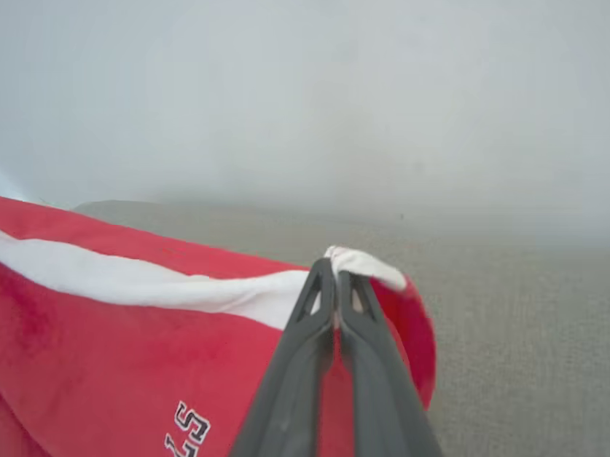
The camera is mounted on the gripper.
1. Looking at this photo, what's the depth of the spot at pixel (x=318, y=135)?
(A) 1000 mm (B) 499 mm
B
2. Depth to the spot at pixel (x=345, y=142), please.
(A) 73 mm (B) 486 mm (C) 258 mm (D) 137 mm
B
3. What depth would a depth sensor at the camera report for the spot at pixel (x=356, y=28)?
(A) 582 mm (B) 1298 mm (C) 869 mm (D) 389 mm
D
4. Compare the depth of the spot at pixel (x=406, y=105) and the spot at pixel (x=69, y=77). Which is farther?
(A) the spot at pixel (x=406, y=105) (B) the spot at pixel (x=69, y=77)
B
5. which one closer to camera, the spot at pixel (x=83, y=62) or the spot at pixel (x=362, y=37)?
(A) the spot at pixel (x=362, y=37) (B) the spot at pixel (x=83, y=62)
A
